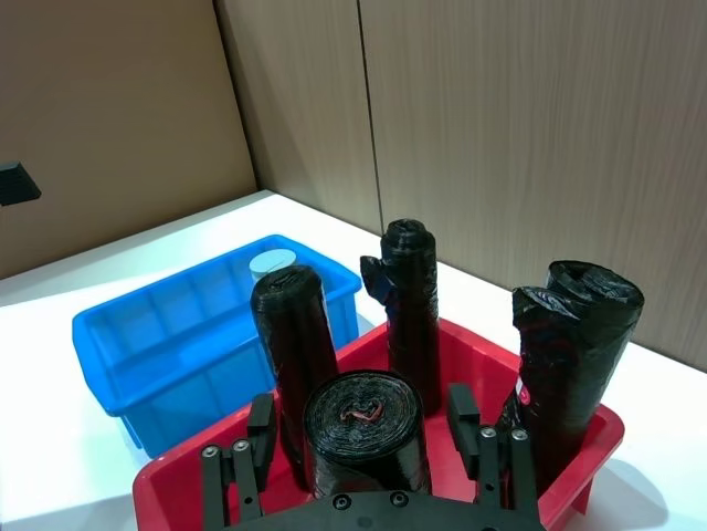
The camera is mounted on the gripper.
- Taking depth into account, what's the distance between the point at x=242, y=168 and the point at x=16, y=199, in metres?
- Approx. 0.728 m
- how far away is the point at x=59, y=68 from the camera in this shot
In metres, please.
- Approx. 0.681 m
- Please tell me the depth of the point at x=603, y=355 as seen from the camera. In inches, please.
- Approx. 8.1 in
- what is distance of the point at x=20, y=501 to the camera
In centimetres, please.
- Approx. 34.2 cm
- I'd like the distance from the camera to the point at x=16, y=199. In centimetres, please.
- Approx. 21.4 cm
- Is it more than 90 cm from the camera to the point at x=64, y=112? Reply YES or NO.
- NO
